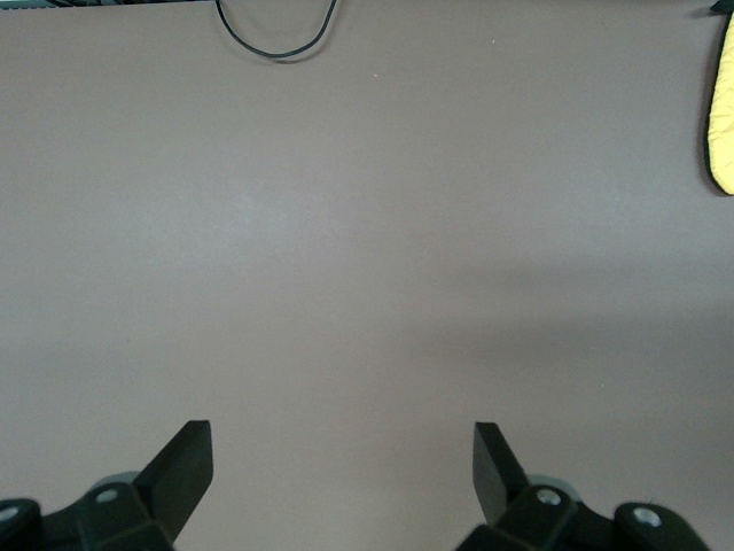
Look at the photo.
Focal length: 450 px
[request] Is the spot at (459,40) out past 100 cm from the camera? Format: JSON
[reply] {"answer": false}
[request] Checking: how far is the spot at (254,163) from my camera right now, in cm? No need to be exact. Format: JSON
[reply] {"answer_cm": 59}
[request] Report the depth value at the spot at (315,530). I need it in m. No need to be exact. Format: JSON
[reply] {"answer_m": 0.63}
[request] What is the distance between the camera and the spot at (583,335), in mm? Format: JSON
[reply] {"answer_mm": 591}
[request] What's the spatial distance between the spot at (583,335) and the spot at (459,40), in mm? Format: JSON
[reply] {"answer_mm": 420}
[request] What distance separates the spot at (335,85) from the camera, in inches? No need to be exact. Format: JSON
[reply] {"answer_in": 23}
